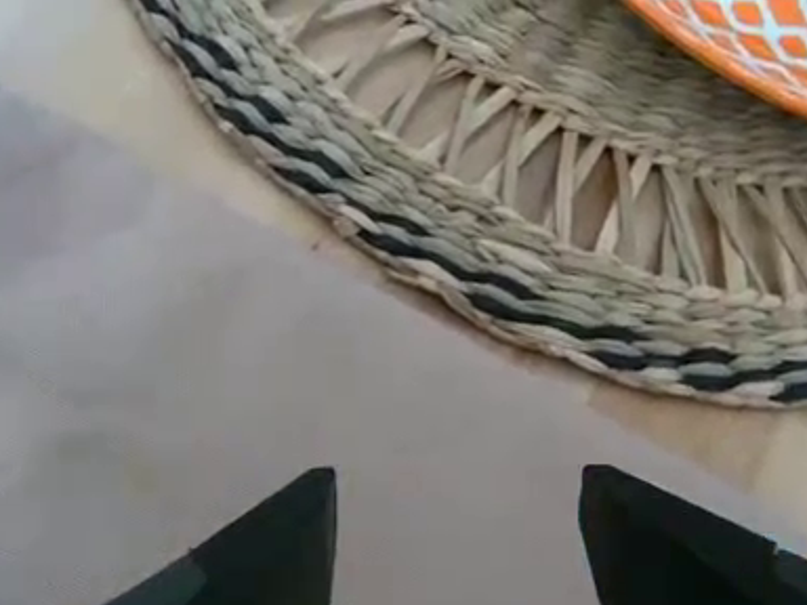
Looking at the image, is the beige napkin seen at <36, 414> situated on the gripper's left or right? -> left
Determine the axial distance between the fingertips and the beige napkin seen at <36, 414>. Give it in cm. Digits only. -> 2.4
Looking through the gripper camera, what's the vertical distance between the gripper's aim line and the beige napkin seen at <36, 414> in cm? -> 0.4 up
